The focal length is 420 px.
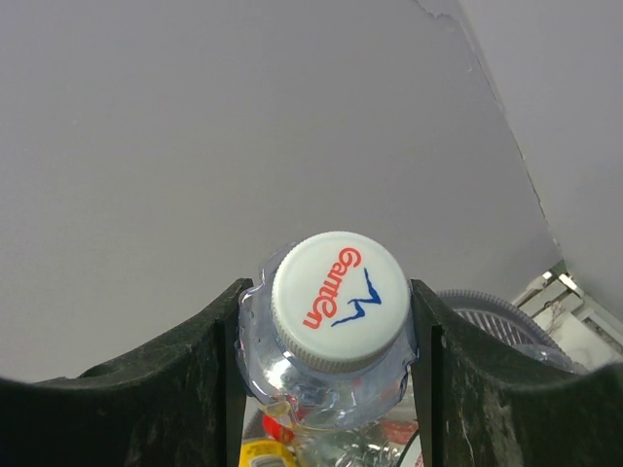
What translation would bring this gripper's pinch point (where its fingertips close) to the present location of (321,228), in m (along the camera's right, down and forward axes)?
(0.004, -0.024, 0.263)

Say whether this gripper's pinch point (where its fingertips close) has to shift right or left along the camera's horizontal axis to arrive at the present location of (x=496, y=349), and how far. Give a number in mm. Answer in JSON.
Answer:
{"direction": "right", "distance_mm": 31}

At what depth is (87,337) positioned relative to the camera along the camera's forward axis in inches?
15.87

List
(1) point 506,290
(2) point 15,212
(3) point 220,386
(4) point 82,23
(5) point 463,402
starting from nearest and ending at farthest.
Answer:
1. (5) point 463,402
2. (3) point 220,386
3. (4) point 82,23
4. (2) point 15,212
5. (1) point 506,290

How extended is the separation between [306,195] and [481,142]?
187mm

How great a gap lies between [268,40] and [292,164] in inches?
3.99

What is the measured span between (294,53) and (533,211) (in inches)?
13.54

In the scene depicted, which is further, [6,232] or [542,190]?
[542,190]

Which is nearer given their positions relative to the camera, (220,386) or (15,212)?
(220,386)

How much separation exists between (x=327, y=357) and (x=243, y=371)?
0.029 meters

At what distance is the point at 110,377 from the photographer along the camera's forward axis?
0.071 m

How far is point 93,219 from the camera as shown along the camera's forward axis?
0.352 metres

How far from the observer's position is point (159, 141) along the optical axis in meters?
0.336

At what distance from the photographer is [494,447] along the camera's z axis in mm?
59

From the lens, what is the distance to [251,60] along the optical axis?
326mm

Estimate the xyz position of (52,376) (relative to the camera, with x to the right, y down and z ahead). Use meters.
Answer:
(-0.242, 0.134, 0.414)

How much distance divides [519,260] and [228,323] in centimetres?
50.9

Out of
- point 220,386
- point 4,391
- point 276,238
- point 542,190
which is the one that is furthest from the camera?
point 542,190

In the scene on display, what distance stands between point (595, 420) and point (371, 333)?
0.068 m

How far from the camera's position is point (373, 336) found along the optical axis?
105 mm

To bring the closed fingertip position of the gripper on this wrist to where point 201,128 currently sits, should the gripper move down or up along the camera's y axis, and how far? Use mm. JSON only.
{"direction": "up", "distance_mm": 101}

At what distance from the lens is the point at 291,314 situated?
0.106m

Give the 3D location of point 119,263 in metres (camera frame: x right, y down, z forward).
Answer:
(-0.164, 0.026, 0.376)

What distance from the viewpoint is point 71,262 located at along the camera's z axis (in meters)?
0.365

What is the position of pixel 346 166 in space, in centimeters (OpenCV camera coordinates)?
(3.2, -6.1, 38.7)

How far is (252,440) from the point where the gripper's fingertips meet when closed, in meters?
0.176

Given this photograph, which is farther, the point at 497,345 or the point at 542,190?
the point at 542,190
